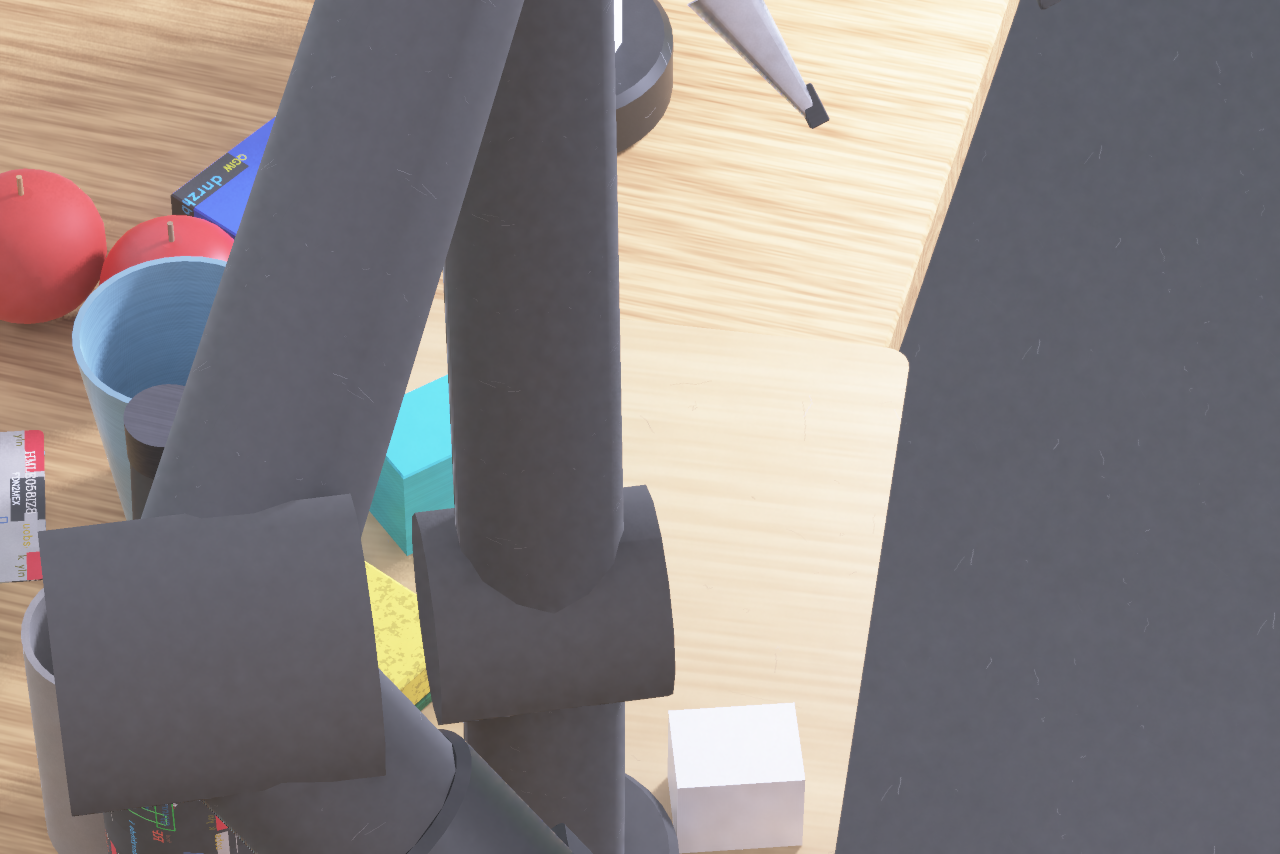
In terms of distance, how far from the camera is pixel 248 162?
2.162 meters

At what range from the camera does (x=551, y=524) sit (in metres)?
1.715

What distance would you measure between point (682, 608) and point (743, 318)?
0.564ft

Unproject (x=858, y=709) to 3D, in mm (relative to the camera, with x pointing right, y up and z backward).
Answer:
(142, -183, -3157)

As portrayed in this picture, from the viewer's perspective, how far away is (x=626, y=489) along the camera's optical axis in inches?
70.02

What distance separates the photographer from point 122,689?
4.225 feet

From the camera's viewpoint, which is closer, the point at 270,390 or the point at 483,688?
the point at 270,390

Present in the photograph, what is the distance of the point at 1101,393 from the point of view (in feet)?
11.000

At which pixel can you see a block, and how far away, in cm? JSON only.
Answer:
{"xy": [736, 777], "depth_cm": 190.4}

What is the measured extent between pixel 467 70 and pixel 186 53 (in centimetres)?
84.6

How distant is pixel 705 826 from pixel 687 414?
240 millimetres

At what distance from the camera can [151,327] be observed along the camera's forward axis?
79.97 inches

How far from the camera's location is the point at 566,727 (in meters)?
1.789

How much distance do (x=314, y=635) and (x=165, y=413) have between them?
0.399 meters

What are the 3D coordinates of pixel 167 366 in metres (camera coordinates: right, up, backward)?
(-0.198, 0.025, -2.047)

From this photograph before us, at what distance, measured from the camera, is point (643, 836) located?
1.891m

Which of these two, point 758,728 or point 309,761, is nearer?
point 309,761

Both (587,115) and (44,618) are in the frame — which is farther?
(44,618)
